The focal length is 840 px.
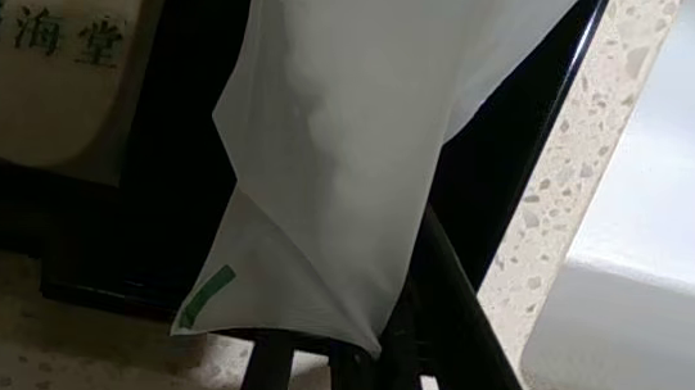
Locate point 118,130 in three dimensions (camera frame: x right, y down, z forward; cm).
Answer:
(-4.9, -1.4, 17.4)

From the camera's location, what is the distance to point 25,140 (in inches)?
6.61

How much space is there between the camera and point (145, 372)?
0.209 m

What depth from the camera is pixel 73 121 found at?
0.169 m

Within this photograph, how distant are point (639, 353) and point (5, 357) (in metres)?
0.213

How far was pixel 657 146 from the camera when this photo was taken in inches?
14.93

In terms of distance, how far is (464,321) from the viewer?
10.4cm

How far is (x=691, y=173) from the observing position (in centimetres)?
38.5

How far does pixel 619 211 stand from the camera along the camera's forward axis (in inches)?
14.82

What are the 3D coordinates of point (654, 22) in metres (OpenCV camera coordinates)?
(0.073, -0.041, 0.210)

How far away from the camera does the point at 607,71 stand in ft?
0.694

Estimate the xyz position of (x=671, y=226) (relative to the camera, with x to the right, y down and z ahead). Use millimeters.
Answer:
(143, 15, 384)

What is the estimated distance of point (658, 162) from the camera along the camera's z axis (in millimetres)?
380
